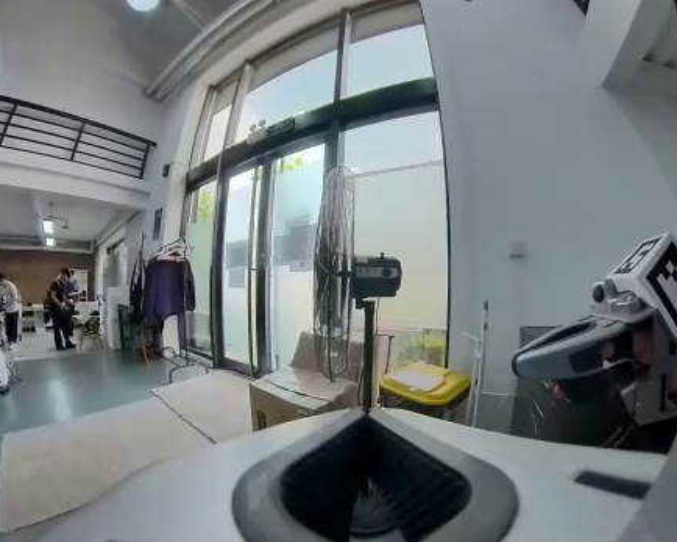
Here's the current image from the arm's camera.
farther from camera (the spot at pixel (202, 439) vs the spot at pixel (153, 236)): The spot at pixel (153, 236)
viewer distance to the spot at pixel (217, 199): 106 in
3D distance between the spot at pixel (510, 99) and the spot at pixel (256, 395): 90 in
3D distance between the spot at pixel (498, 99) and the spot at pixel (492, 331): 57 in
